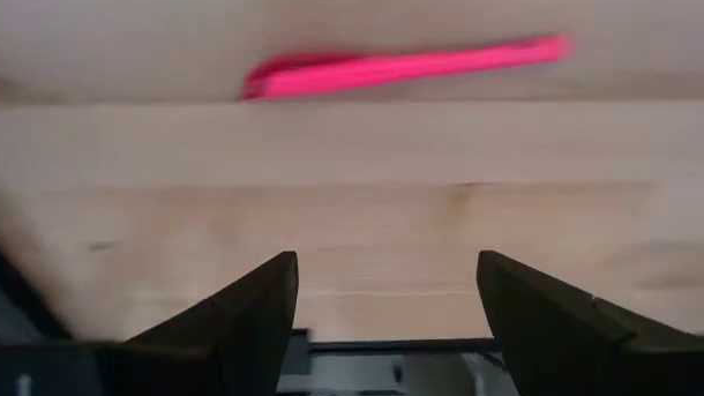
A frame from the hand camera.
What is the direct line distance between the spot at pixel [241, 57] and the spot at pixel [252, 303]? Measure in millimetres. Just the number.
130

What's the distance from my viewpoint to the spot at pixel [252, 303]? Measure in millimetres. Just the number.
72

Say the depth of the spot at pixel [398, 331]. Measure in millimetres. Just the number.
303

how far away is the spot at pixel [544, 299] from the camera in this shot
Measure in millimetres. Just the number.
74

